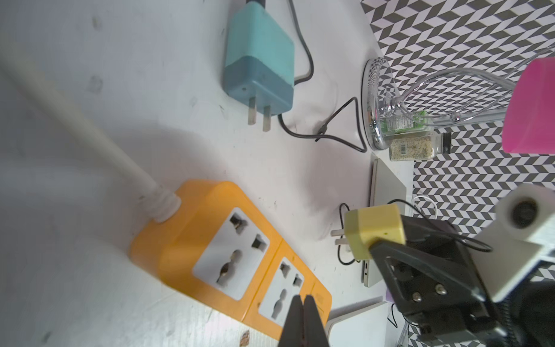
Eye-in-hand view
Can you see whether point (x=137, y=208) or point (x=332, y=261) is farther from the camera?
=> Looks like point (x=332, y=261).
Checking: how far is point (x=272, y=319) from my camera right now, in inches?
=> It's 5.0 inches away.
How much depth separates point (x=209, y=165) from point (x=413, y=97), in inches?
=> About 21.0 inches.
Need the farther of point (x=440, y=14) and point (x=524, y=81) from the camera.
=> Point (x=440, y=14) is the farther one.
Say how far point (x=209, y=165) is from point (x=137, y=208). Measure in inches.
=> Looks like 1.7 inches.
